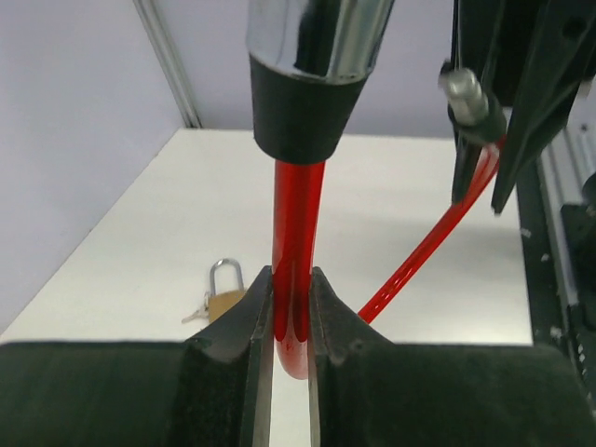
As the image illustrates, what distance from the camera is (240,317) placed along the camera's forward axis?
0.299 feet

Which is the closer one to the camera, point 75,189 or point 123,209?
point 75,189

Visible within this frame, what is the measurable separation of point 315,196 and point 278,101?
3.0cm

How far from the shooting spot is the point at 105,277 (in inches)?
22.43

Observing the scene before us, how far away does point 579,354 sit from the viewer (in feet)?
1.273

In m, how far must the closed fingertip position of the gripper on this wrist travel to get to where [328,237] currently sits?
0.409

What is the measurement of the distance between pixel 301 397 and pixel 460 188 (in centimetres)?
31.7

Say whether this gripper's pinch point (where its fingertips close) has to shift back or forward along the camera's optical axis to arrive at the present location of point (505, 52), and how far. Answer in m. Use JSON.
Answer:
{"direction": "forward", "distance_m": 0.030}

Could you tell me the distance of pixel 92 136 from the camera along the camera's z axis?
631 millimetres

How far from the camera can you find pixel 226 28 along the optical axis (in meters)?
0.693

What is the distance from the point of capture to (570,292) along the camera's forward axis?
43.5 centimetres

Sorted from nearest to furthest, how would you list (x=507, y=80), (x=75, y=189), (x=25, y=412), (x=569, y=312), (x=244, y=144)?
(x=25, y=412) < (x=507, y=80) < (x=569, y=312) < (x=75, y=189) < (x=244, y=144)

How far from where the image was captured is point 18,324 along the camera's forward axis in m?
0.533

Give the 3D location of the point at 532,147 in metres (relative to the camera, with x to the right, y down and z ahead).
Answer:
(0.117, -0.041, 0.181)

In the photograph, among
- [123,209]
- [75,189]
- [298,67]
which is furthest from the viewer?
[123,209]

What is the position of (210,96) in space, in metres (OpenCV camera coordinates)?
(-0.205, -0.302, 0.824)

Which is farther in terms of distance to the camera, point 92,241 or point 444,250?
point 92,241

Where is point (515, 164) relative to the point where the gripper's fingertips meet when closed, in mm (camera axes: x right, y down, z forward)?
(101, -48, 14)

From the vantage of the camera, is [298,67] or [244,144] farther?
[244,144]

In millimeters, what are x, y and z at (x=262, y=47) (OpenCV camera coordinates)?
(-7, -32, 64)

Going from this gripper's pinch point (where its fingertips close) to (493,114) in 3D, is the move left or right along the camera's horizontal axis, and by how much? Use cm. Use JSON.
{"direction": "right", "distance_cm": 7.3}

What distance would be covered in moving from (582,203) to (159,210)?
68.3cm

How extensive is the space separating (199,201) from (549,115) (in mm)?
570

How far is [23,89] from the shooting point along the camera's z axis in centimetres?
51.3

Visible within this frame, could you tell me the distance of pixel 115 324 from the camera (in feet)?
1.664

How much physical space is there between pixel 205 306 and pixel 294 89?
0.470 metres

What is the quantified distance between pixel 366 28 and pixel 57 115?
0.656 m
